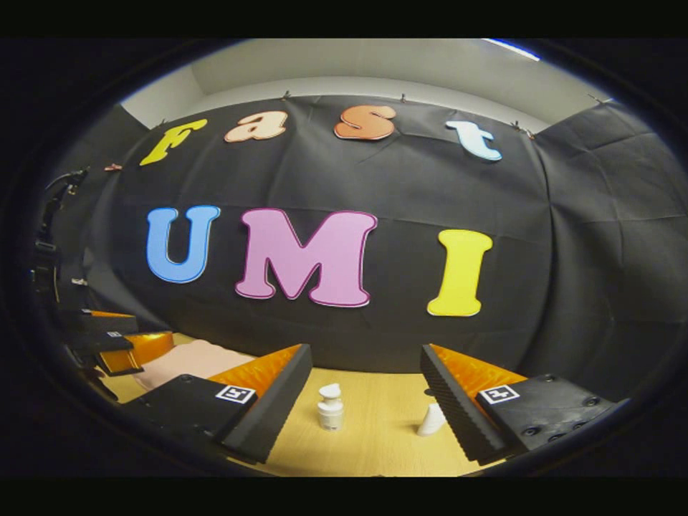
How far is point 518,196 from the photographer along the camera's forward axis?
500 mm

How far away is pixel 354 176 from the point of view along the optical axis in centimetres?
54.3

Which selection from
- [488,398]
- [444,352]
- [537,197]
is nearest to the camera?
[488,398]

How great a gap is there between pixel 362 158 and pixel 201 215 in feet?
1.78

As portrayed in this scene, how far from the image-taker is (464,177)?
0.52m

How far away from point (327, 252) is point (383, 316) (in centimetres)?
23.3

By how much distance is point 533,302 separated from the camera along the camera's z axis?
0.50 metres

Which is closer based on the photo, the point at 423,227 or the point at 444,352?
the point at 444,352

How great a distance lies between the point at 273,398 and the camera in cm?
6.9

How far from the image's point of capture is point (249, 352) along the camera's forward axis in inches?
23.23

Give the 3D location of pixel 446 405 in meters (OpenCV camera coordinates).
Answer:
(0.048, 0.081, 0.070)

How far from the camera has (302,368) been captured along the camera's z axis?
0.12 meters

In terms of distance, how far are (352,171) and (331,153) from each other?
9.6 centimetres

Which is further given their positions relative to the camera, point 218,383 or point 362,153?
point 362,153

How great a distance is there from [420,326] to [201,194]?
0.83m

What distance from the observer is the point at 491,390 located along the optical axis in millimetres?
55

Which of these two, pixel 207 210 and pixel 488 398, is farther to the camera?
pixel 207 210

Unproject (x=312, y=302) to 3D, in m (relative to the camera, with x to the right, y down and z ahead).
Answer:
(-0.082, 0.127, 0.549)

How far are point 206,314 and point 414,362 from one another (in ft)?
2.31

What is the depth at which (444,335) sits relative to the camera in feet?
1.74

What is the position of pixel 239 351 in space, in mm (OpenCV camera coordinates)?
(-367, 343, 598)

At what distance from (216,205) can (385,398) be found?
2.712 feet

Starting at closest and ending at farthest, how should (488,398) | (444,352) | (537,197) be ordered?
(488,398) → (444,352) → (537,197)
